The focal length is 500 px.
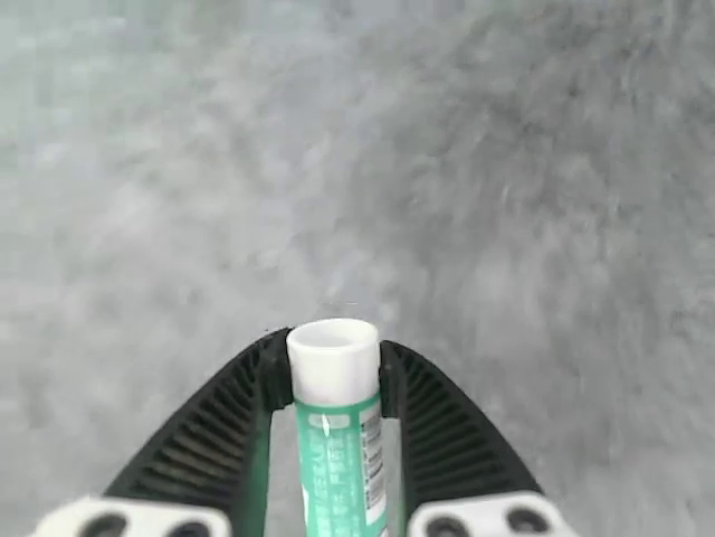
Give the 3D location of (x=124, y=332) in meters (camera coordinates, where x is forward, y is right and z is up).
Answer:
(0.166, -0.080, -0.021)

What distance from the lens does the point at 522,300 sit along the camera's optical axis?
0.163 meters

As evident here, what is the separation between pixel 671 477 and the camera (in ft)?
0.622

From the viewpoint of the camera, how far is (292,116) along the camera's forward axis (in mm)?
142

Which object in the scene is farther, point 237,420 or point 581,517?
point 581,517

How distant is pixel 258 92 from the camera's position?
0.456 feet

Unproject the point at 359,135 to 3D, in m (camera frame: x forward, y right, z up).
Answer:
(0.144, -0.003, 0.038)

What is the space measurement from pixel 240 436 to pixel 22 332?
11.5cm

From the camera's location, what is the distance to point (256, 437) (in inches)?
3.73

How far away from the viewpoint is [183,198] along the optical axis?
0.150 meters

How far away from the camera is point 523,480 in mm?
85

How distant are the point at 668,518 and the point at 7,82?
0.884ft

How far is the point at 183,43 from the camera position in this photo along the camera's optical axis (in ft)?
0.441

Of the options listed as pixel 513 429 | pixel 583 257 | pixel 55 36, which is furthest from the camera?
pixel 513 429

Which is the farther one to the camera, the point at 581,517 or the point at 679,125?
the point at 581,517

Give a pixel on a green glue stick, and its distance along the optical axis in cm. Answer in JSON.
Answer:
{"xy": [335, 448], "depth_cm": 11.6}

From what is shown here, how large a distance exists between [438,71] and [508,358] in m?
0.095

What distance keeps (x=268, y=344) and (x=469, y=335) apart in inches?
2.82
